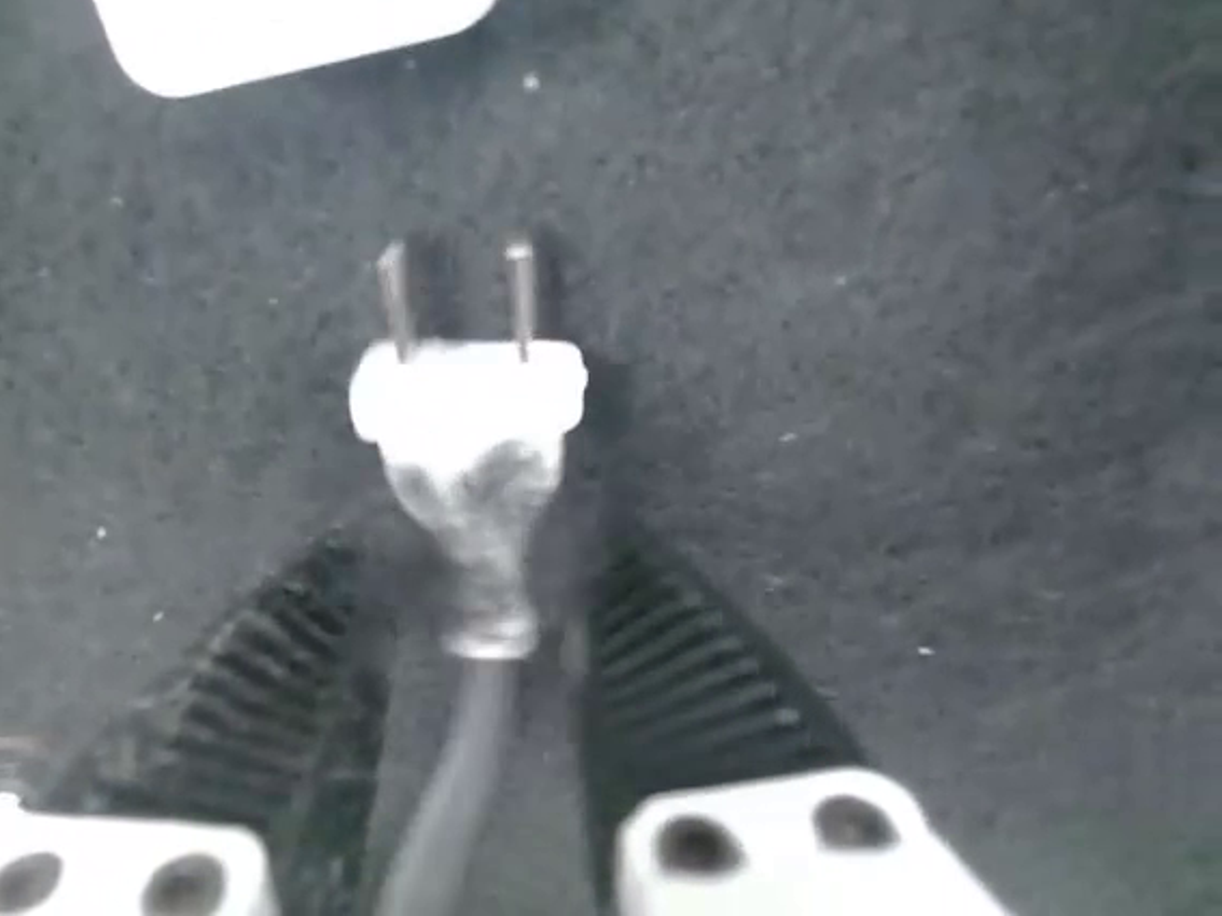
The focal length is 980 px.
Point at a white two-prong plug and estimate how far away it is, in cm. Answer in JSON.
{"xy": [468, 421], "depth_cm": 10.4}
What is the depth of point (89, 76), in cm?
9.7
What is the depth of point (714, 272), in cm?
10.3
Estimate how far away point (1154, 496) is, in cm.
11.2
